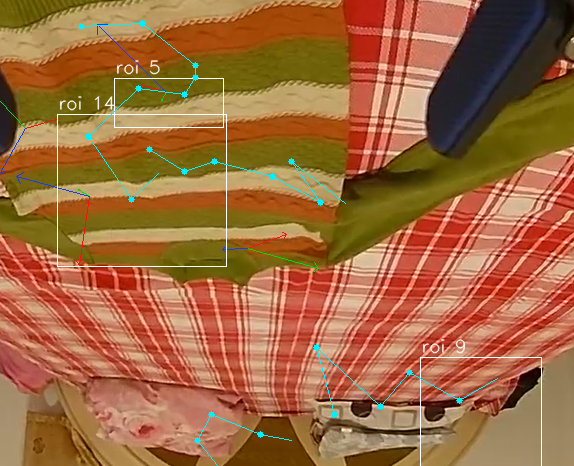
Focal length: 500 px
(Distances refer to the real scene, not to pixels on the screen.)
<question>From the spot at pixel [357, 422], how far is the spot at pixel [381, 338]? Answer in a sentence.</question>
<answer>The distance of the spot at pixel [357, 422] from the spot at pixel [381, 338] is about 31.1 inches.</answer>
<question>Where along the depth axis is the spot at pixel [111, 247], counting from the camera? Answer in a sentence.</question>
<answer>The z-distance from the camera to the spot at pixel [111, 247] is 27.1 inches.</answer>
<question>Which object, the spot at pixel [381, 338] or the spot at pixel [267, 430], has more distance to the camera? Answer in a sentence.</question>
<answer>In terms of distance to the camera, between the spot at pixel [381, 338] and the spot at pixel [267, 430] the larger belongs to the spot at pixel [267, 430].</answer>
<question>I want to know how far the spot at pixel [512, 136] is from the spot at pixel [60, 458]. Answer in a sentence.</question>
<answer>A string stretched from the spot at pixel [512, 136] to the spot at pixel [60, 458] would measure 83.7 inches.</answer>
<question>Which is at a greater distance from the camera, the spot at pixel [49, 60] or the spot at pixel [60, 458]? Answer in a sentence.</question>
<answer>Ranking the spot at pixel [49, 60] and the spot at pixel [60, 458] by depth, the farther comes out as the spot at pixel [60, 458].</answer>
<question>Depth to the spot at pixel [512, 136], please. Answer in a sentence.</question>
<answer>The distance from the camera to the spot at pixel [512, 136] is 17.4 inches.</answer>
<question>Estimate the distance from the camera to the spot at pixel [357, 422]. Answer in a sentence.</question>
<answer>The image puts the spot at pixel [357, 422] at a depth of 65.8 inches.</answer>
